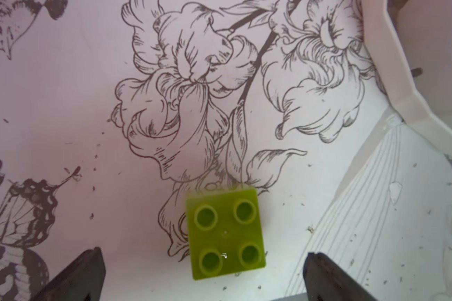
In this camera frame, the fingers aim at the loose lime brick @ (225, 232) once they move up.
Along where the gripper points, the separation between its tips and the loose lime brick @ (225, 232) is 6 millimeters.
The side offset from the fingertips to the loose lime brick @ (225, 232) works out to 8 millimeters to the right.
